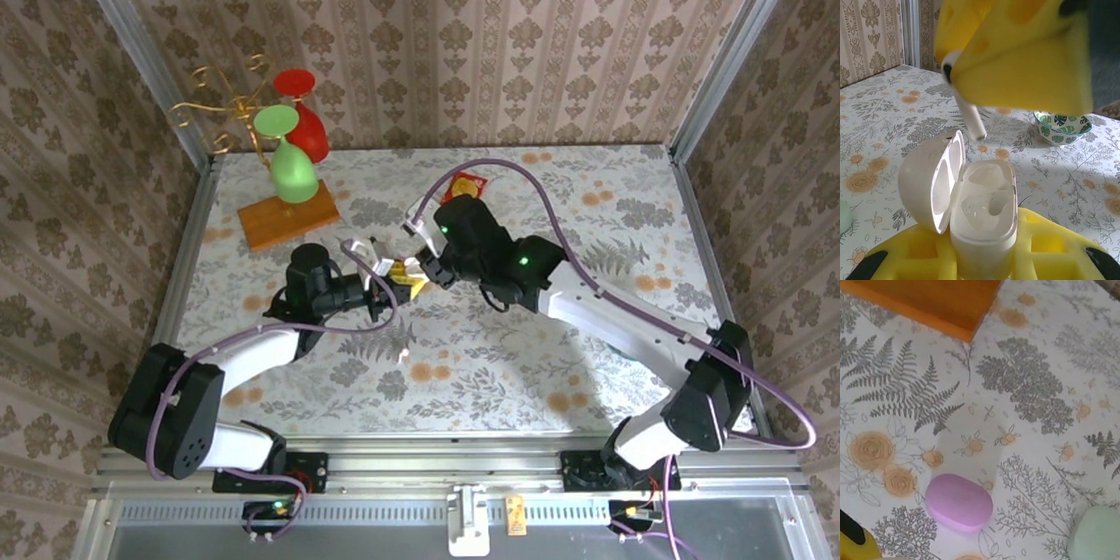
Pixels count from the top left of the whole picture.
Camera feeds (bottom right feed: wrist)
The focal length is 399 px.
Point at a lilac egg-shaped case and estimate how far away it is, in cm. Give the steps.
Pixel: (959, 502)
Edges: (927, 487), (989, 518)
Apparent span = √((989 - 927)² + (518 - 487)²) = 69 px
True span ≈ 5.9 cm
Depth = focal length · true span / apparent span = 399 · 5.9 / 69 = 34.1 cm
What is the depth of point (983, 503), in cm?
33.9
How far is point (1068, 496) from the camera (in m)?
0.39
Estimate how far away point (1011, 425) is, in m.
0.41
